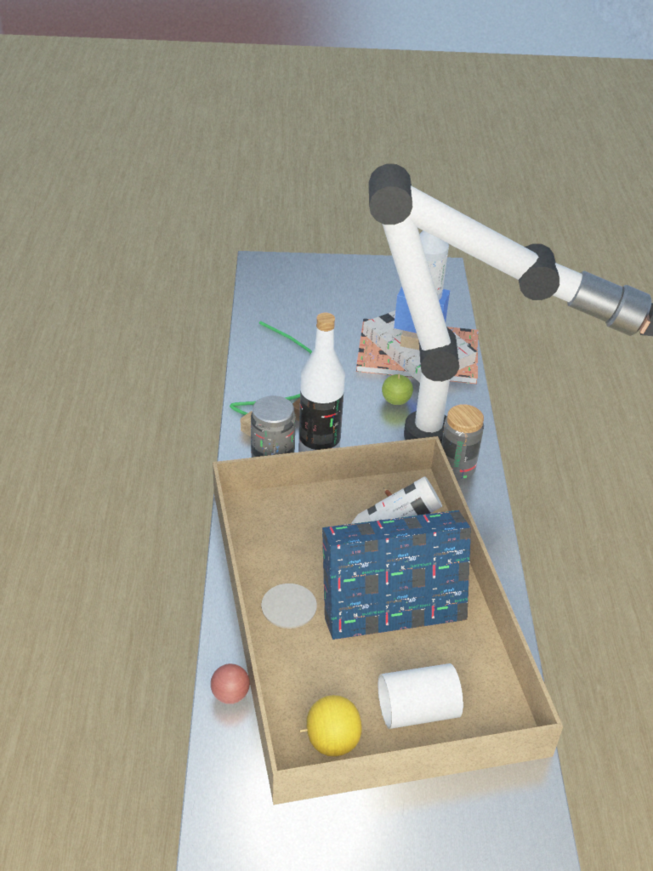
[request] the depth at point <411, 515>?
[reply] 1.7 m
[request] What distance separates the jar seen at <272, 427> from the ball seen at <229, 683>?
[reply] 0.5 m
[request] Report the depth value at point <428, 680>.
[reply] 1.5 m
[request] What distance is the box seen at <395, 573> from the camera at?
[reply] 1.6 m
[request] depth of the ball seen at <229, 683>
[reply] 1.5 m
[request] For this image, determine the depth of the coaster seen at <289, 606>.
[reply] 1.7 m
